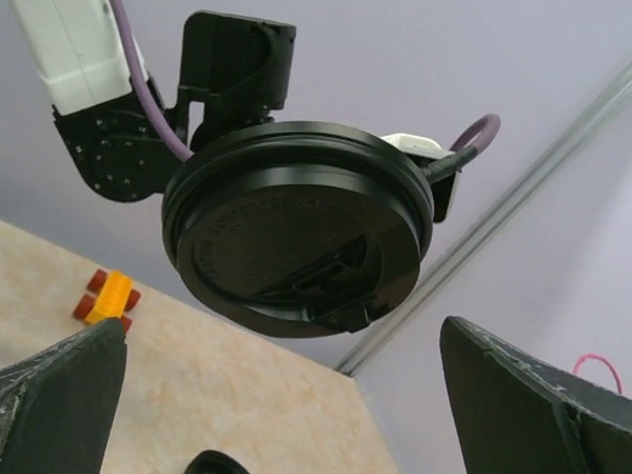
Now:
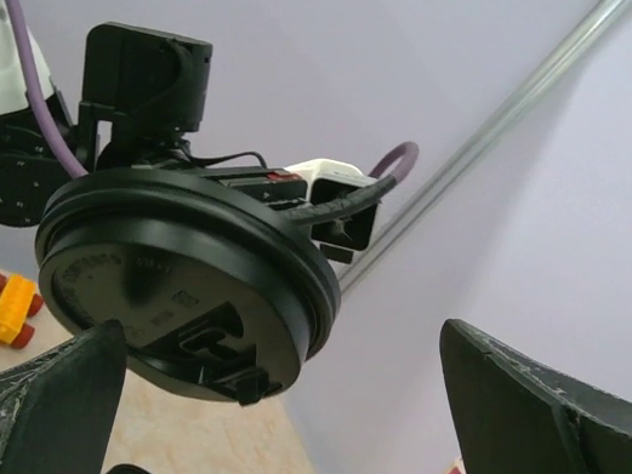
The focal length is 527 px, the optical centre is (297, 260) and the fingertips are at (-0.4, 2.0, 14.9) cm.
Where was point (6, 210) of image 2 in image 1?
[116, 187]
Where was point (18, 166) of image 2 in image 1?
[127, 146]
